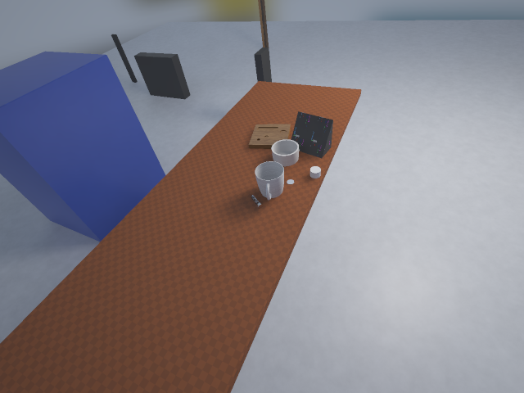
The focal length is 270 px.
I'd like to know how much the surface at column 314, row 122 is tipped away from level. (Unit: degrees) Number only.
57
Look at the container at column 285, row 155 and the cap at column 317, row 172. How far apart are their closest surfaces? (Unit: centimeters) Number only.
7
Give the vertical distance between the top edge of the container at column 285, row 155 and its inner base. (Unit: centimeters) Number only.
4
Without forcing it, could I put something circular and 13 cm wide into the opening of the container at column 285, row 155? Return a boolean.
False
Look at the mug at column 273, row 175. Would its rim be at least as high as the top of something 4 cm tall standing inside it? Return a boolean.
True
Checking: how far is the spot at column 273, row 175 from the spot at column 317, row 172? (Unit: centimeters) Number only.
14
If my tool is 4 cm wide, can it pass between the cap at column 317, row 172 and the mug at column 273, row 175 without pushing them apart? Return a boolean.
True
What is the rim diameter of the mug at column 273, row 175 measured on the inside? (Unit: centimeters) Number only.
8
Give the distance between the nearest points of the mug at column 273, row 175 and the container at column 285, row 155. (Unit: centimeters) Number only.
7
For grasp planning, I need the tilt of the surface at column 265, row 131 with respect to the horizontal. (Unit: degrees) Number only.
3
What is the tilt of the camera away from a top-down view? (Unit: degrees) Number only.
45
